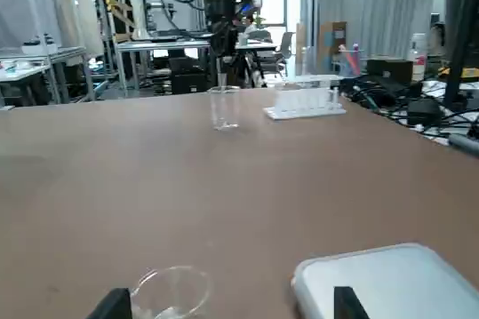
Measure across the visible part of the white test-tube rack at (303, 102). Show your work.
Physical size ≈ 18.8 cm
Edges: (273, 105), (338, 100)
Size in the image = sqrt((338 - 273)^2 + (105 - 100)^2) = 65 px
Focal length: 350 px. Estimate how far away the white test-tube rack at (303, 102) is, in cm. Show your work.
Depth = focal length * physical size / size in the image = 350 * 18.8 / 65 = 101.2 cm
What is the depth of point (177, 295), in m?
0.342
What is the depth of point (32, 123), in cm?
101.3
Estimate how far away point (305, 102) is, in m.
0.962
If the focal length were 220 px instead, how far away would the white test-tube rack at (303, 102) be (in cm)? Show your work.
Depth = focal length * physical size / size in the image = 220 * 18.8 / 65 = 63.6 cm
